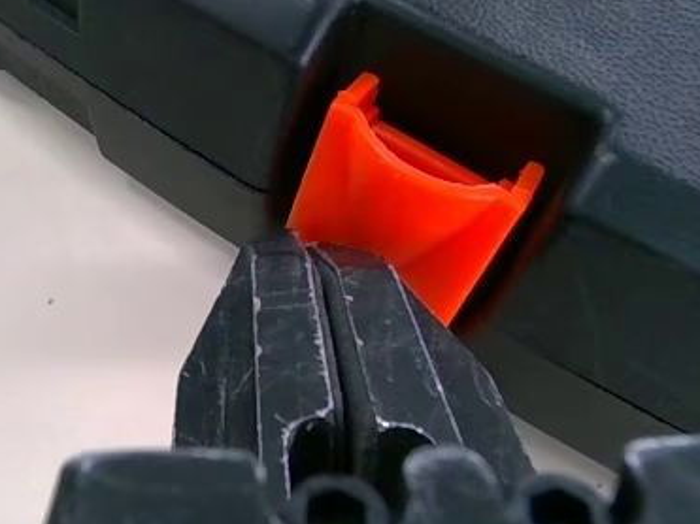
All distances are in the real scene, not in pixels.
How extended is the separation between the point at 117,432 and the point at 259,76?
0.218ft

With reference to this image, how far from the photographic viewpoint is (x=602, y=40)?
0.317 ft

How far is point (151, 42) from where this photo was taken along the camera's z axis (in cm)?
10.3

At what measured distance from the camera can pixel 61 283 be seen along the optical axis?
135 mm

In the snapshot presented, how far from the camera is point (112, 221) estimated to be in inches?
5.70

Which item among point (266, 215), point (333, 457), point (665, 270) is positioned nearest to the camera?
point (333, 457)

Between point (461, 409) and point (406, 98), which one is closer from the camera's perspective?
point (461, 409)

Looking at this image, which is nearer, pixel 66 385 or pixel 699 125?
pixel 699 125

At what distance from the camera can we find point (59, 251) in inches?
5.46

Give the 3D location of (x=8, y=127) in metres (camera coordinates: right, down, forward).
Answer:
(-0.073, -0.029, 0.151)

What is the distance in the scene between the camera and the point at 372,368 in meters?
0.067

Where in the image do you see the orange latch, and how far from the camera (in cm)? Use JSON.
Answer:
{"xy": [408, 206], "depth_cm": 9.1}

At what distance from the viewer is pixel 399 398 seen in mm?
64

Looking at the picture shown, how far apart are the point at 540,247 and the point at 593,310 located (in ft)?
0.037

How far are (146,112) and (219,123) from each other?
0.058 ft

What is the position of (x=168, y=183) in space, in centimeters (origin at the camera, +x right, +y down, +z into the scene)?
(-3.3, -1.4, 13.2)

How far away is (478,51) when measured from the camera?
9.1cm
